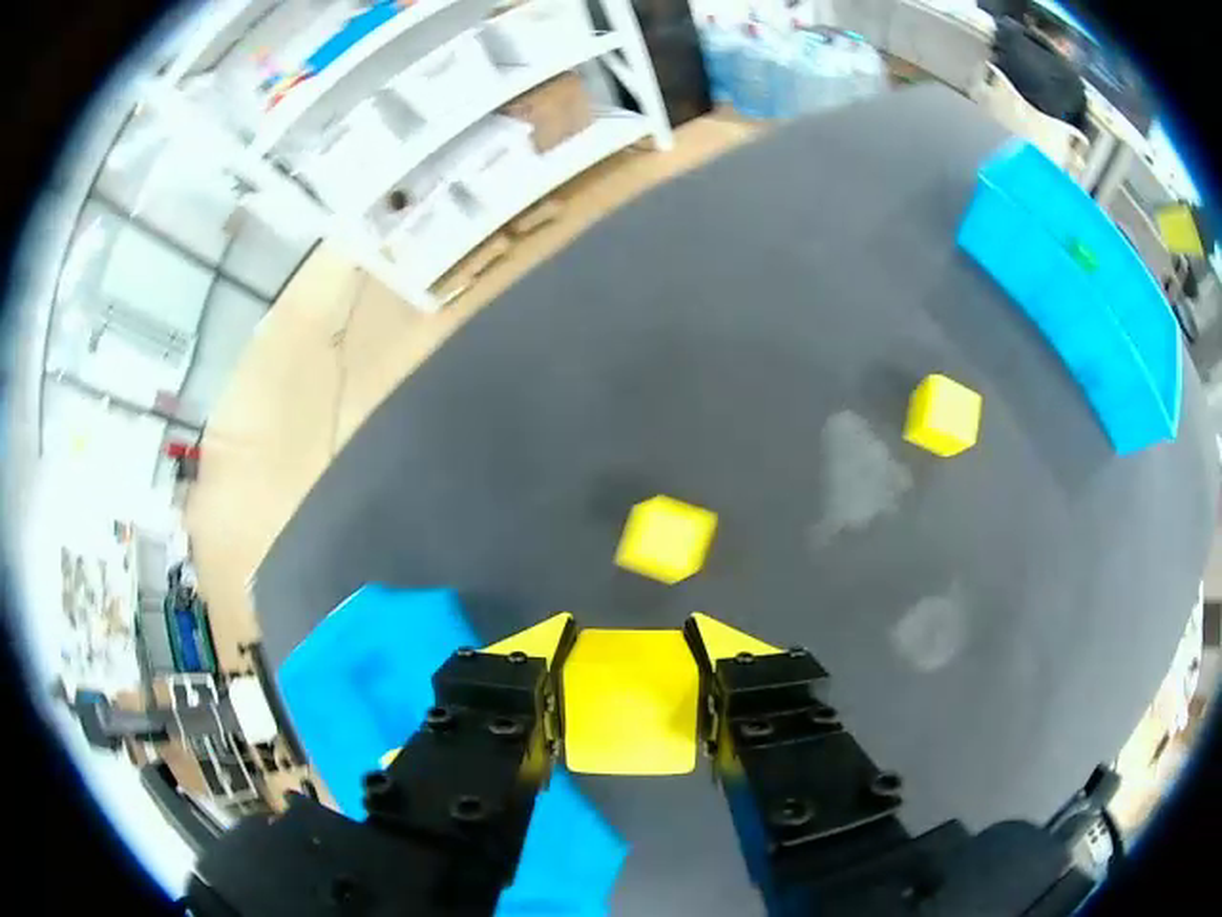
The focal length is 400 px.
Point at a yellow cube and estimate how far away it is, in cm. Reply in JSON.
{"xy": [669, 533], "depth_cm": 18.1}
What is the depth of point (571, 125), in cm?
105.5
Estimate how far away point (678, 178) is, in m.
0.259
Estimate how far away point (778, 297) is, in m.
0.221
